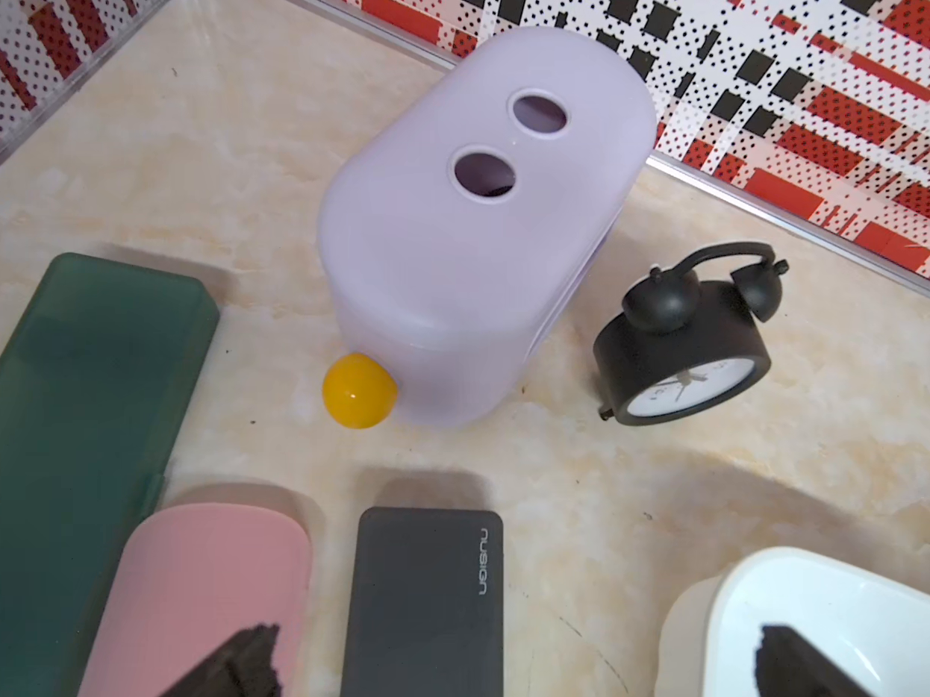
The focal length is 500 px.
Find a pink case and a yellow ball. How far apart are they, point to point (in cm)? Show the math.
Pink case: pixel (212, 574), depth: about 22.5 cm
Yellow ball: pixel (361, 391), depth: about 21.0 cm
Offset in the image plane: about 10.6 cm
Depth offset = 22.5 - 21.0 = 1.5 cm
Total distance = sqrt(offset in the image plane^2 + depth offset^2) = sqrt(10.6^2 + 1.5^2) = 10.7 cm
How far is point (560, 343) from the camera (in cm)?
32.0
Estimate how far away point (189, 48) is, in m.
0.34
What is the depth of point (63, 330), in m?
0.23
